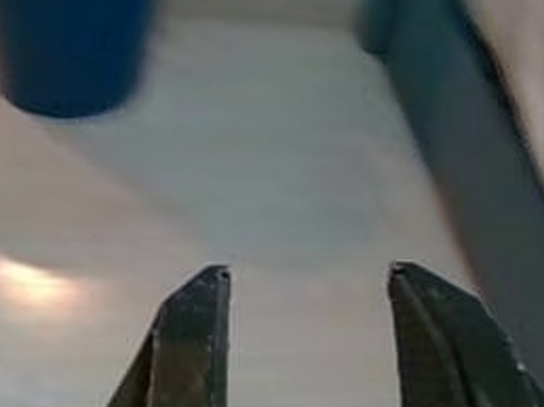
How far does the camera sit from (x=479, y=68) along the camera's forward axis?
102.6cm

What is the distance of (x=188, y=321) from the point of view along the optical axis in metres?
0.094

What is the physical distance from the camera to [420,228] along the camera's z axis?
3.809 feet

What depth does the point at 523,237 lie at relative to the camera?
936 millimetres

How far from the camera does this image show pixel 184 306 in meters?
0.097

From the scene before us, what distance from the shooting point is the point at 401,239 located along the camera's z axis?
3.736 feet

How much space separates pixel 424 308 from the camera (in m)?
0.096

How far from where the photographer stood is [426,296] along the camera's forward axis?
0.099 m
